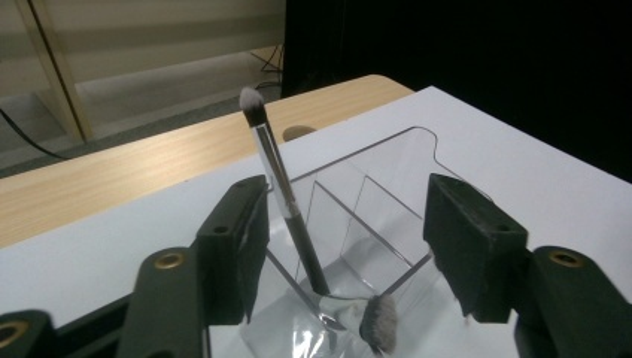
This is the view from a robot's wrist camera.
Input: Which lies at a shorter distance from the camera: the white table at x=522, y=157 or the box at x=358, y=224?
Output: The box.
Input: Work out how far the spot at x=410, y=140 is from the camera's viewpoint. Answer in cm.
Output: 18.8 cm.
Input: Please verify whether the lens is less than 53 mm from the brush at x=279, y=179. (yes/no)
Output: No.
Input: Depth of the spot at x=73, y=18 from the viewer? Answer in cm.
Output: 101.2 cm.
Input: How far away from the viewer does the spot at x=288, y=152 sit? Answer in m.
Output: 0.317 m.
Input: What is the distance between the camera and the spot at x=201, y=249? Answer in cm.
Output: 6.9 cm.
